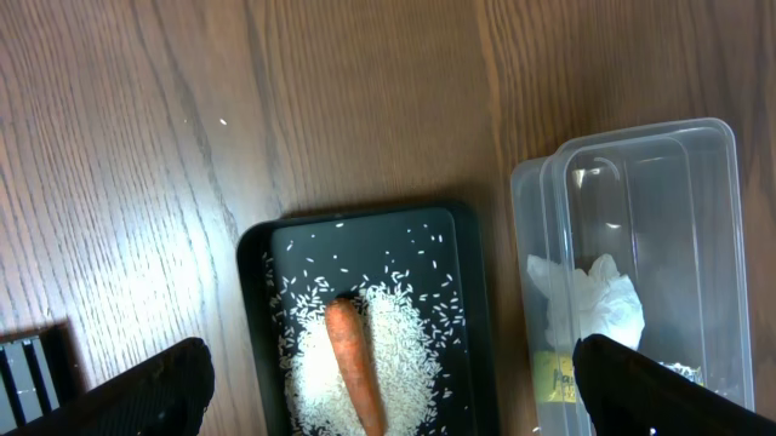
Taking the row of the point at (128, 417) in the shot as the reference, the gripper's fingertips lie above it.
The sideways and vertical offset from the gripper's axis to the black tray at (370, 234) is 17 mm to the left and 89 mm down.
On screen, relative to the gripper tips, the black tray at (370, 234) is higher.
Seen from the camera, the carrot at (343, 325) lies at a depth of 318 mm.
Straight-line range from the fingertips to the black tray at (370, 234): 245 mm.
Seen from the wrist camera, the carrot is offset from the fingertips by 37 mm to the left.
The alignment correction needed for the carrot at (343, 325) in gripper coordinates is 37 mm to the left and 145 mm down.
